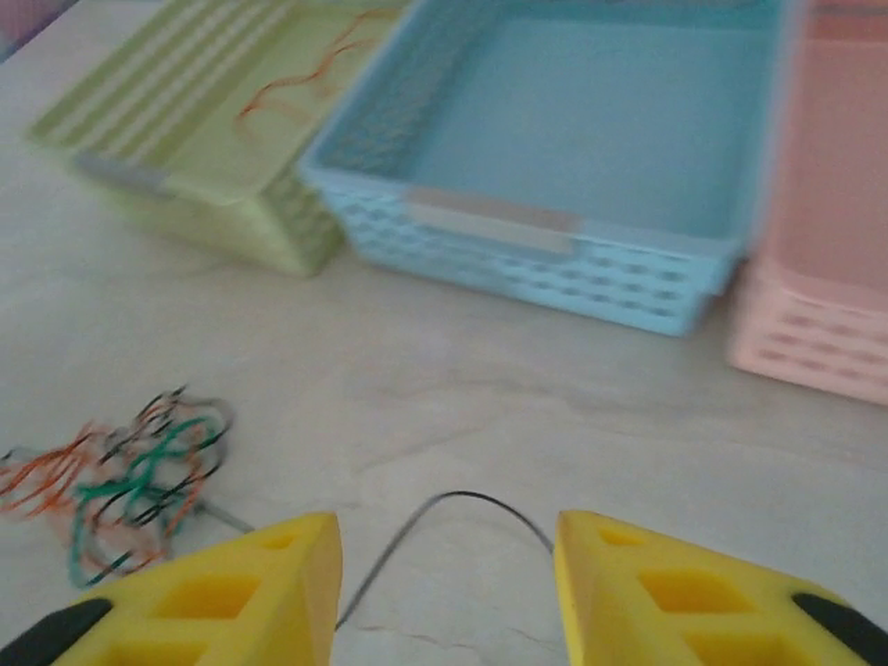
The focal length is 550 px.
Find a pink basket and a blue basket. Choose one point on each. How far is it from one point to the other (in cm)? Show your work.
Pink basket: at (812, 308), depth ≈ 19.9 cm
Blue basket: at (559, 153), depth ≈ 35.7 cm
Offset in the image plane ≈ 12.4 cm
Depth offset = 35.7 − 19.9 = 15.8 cm
Distance = √(offset in the image plane² + depth offset²) = √(12.4² + 15.8²) = 20.1 cm
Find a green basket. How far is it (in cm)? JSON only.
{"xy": [168, 125], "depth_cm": 43.0}
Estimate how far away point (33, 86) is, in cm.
56.2
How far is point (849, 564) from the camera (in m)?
0.21
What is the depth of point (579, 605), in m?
0.08
